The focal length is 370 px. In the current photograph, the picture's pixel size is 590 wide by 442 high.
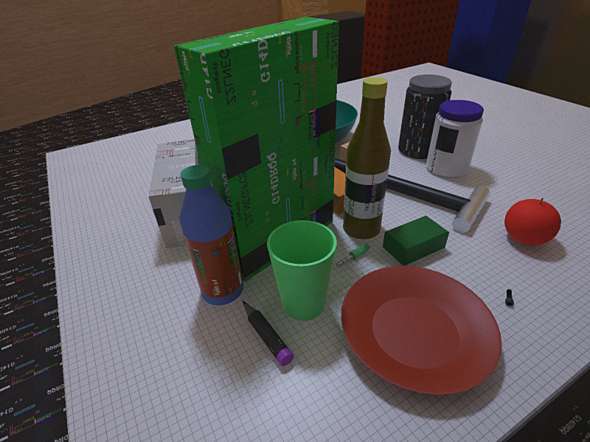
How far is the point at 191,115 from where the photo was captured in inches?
15.60

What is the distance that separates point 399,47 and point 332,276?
4.624ft

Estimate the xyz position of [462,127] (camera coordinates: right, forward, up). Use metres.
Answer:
(0.287, 0.630, 0.160)

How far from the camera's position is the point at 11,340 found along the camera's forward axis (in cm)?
122.7

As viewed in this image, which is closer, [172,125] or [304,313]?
[304,313]

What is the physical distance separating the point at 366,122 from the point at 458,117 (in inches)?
9.78

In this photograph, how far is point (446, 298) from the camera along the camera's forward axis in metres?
0.457

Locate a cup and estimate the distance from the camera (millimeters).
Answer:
(304, 278), 393 millimeters

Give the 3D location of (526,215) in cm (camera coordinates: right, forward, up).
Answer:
(32.3, 51.1, 0.8)

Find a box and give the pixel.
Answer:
(265, 125)

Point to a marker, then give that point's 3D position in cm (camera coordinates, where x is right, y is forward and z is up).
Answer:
(268,335), at (-3.0, 41.7, -13.0)

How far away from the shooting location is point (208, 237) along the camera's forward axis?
407 mm

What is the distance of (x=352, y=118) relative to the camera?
81.6 centimetres

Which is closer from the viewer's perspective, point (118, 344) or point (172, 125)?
point (118, 344)

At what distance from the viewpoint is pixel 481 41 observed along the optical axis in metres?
2.119

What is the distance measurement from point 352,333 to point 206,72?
31.0 cm

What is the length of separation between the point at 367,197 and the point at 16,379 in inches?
48.58

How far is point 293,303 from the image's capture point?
430mm

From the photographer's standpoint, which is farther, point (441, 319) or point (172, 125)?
point (172, 125)

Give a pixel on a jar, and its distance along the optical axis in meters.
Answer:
(422, 113), 0.698 meters

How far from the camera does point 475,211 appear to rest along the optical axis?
1.889 feet
